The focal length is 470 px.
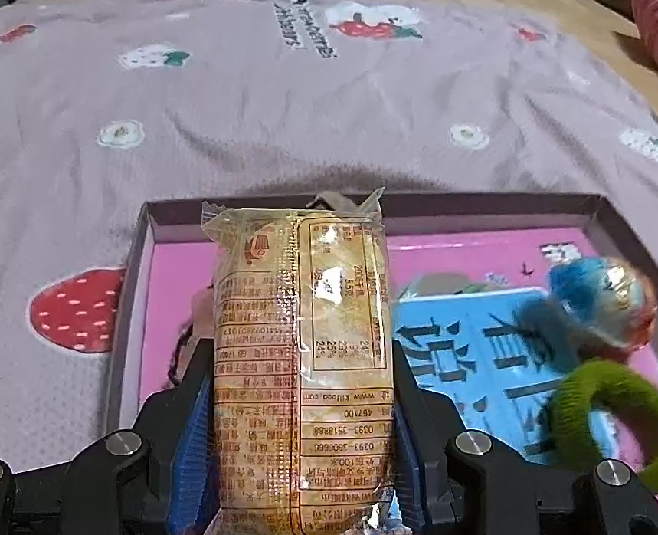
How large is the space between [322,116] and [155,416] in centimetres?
30.9

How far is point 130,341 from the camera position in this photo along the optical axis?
0.198 m

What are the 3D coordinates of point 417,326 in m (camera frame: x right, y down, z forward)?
(0.046, 0.030, 0.240)

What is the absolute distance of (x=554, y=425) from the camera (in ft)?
0.651

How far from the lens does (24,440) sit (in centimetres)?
17.0

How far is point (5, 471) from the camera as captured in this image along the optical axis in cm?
6.3

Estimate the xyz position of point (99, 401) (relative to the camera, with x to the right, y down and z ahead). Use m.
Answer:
(-0.103, 0.063, 0.192)

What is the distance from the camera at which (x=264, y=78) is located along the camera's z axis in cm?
39.4

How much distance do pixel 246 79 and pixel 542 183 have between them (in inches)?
10.40

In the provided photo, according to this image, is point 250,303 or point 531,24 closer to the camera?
point 250,303

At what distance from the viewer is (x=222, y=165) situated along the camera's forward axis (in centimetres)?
30.2

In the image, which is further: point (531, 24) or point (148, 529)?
point (531, 24)

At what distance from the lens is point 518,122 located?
385 millimetres

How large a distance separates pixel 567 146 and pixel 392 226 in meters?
0.214

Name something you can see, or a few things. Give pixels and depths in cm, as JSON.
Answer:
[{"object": "biscuit pack", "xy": [302, 363], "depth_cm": 9.9}, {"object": "pink tray", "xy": [646, 388], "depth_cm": 19.9}]

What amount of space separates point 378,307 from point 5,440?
0.180m

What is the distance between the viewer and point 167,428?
0.083 m
